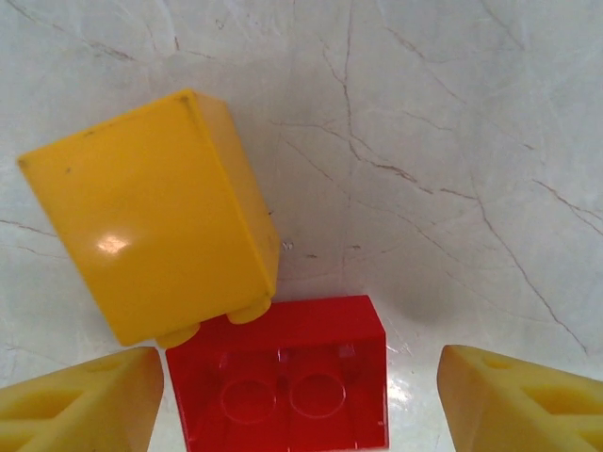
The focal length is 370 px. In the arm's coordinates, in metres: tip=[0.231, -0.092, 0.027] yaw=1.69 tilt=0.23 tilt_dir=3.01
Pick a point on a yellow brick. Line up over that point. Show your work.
Yellow brick: at (152, 212)
Spot straight below the gripper: (299, 367)
Offset right in the image ~ -0.026 m
Offset up in the image ~ 0.044 m
Image right, in the arm's axes = (cos(yaw), sin(yaw)) = (cos(1.69), sin(1.69)) = (-0.119, 0.993)
Image up, in the arm's axes = (-sin(yaw), cos(yaw)) = (-0.993, -0.119)
Move = offset right * image right + offset up * image up = -0.026 * (-0.119, 0.993) + 0.044 * (-0.993, -0.119) = (-0.041, -0.031) m
Target = tip + move = (0.231, -0.092) + (-0.041, -0.031) = (0.190, -0.123) m
Length of the move = sqrt((-0.041)**2 + (-0.031)**2) = 0.051 m
Lined up before moving (within 0.02 m)? 0.051 >= 0.02, so no
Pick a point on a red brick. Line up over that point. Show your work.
Red brick: at (284, 372)
Spot straight below the gripper: (299, 367)
Offset right in the image ~ -0.004 m
Offset up in the image ~ 0.003 m
Image right, in the arm's axes = (cos(yaw), sin(yaw)) = (cos(1.69), sin(1.69)) = (-0.119, 0.993)
Image up, in the arm's axes = (-sin(yaw), cos(yaw)) = (-0.993, -0.119)
Move = offset right * image right + offset up * image up = -0.004 * (-0.119, 0.993) + 0.003 * (-0.993, -0.119) = (-0.003, -0.004) m
Target = tip + move = (0.231, -0.092) + (-0.003, -0.004) = (0.228, -0.096) m
Length of the move = sqrt((-0.003)**2 + (-0.004)**2) = 0.005 m
Lined up before moving (within 0.02 m)? 0.005 < 0.02, so yes
